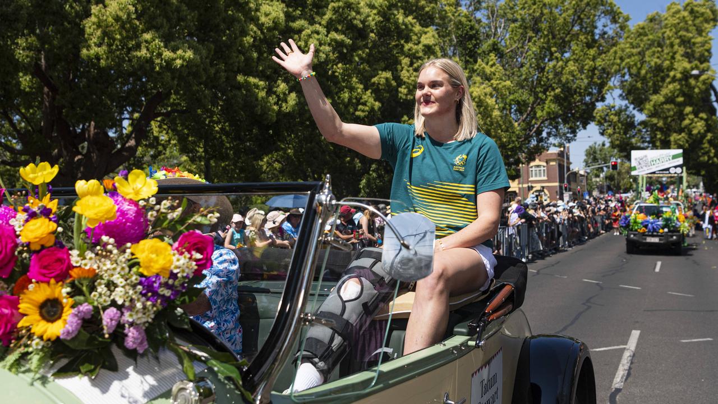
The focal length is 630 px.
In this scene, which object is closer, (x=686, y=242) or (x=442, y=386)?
(x=442, y=386)

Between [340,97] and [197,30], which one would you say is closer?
[197,30]

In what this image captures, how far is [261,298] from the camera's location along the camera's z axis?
272cm

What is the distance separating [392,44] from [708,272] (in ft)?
49.6

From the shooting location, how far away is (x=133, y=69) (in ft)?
46.2

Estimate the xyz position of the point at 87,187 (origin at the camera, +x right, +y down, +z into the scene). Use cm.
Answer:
(-67, -4, 157)

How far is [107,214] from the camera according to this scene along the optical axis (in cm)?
147

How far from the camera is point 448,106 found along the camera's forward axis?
3.02m

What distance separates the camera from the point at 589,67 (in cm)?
3647

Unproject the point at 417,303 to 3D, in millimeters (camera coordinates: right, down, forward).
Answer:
(221, 388, 2416)

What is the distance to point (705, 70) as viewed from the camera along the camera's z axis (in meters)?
41.6

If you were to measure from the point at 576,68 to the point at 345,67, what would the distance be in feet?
65.2

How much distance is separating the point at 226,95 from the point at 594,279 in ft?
33.3

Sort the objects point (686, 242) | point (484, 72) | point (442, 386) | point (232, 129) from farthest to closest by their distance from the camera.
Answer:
1. point (484, 72)
2. point (686, 242)
3. point (232, 129)
4. point (442, 386)

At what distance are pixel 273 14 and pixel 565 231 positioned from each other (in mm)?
14116

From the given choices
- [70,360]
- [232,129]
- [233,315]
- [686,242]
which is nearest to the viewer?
[70,360]

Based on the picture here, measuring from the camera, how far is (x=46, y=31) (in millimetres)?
13703

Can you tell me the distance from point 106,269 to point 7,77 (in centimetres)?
1445

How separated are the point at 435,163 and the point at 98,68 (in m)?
13.4

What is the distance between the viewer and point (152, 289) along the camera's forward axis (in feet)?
4.57

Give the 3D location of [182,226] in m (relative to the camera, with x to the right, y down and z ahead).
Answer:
(-0.45, 0.06, 1.61)

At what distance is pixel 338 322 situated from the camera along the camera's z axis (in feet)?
7.20
